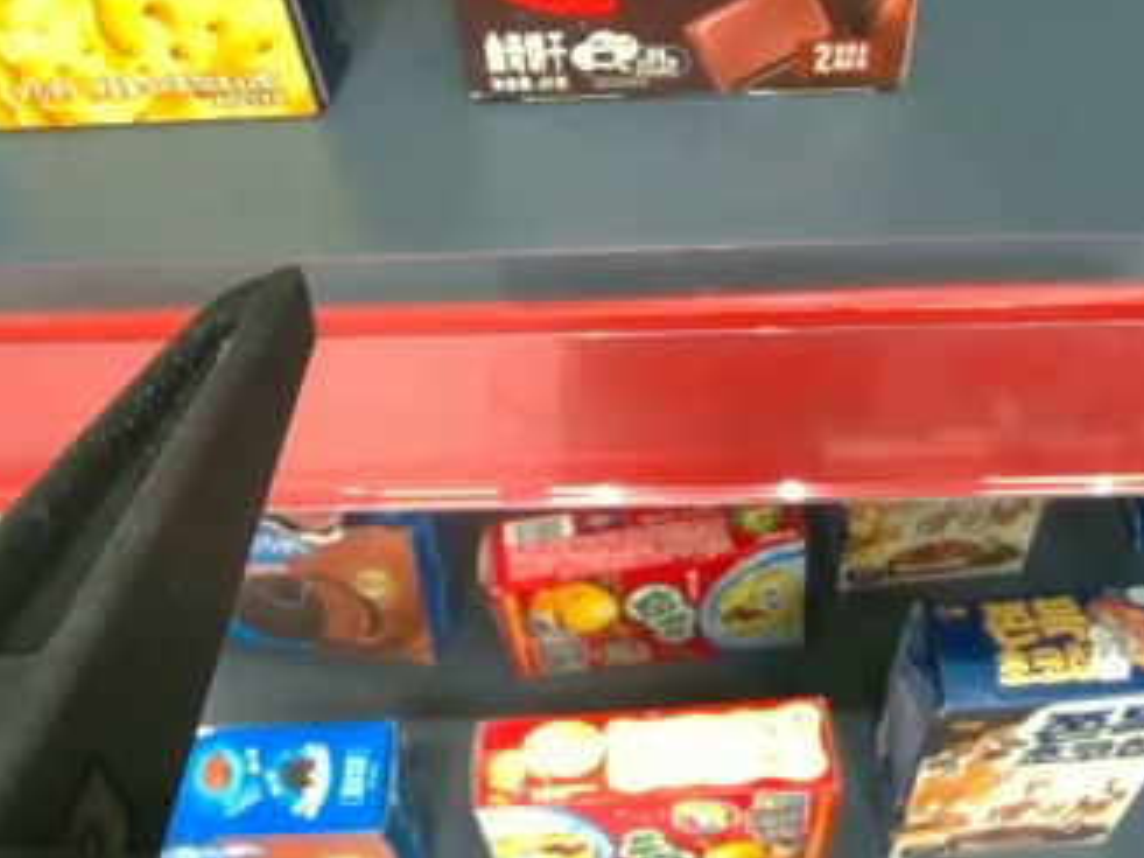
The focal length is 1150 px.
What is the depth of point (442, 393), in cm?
20.8
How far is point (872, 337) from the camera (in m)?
0.21
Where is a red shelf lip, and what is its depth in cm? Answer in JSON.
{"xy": [1002, 386], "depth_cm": 20.7}
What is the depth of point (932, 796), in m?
0.51
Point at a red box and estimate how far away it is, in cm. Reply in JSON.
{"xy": [669, 789], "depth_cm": 48.3}
